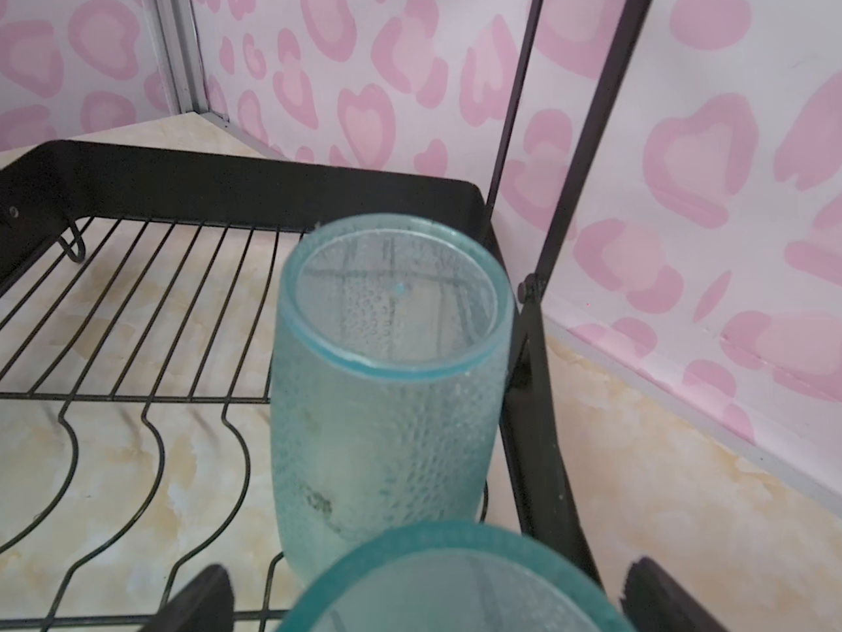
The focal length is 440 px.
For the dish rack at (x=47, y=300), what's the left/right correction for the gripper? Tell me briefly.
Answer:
About 21.9 cm to the left, I think.
